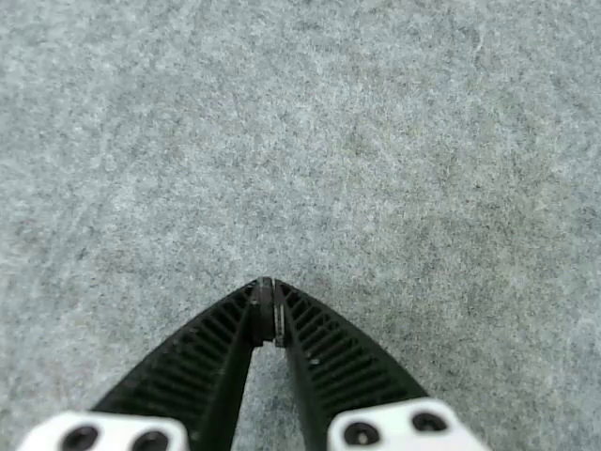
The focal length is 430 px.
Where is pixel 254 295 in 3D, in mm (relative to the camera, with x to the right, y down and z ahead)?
(-10, 21, 119)

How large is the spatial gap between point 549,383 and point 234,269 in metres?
0.118

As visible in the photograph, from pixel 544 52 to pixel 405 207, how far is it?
9.9 centimetres

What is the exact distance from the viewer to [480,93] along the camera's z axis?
179mm

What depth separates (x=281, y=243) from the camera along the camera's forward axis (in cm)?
15.6

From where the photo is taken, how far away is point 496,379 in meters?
0.149

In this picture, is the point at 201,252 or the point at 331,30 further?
the point at 331,30

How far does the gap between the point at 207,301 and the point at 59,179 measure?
70mm

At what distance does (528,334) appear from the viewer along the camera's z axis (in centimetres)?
15.4

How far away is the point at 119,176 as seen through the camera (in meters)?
0.158

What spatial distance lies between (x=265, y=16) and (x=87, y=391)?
156mm

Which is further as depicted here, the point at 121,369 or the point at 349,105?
the point at 349,105

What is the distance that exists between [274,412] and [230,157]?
0.091 metres

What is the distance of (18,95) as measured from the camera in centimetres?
16.3

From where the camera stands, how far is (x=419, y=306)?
0.503 feet

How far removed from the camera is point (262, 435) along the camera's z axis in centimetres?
13.7

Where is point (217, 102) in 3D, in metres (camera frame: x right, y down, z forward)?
(-0.028, -0.046, 0.168)

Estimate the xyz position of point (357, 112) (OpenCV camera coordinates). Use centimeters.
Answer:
(2.8, -4.3, 17.3)

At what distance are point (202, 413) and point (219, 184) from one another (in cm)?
9.5

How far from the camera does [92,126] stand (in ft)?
0.531
